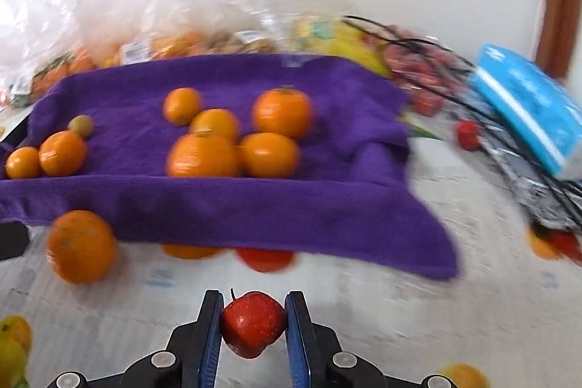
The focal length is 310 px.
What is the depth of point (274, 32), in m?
0.27
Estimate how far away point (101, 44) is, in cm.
34.3
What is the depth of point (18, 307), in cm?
15.1
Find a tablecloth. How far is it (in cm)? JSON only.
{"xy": [376, 307], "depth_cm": 14.4}
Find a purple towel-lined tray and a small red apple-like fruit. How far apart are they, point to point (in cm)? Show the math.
Purple towel-lined tray: at (248, 200), depth ≈ 15.5 cm
Small red apple-like fruit: at (252, 323), depth ≈ 10.4 cm
Offset across the image ≈ 4.5 cm
Depth offset = 15.5 - 10.4 = 5.1 cm
Total distance = √(offset across the image² + depth offset²) = √(4.5² + 5.1²) = 6.8 cm
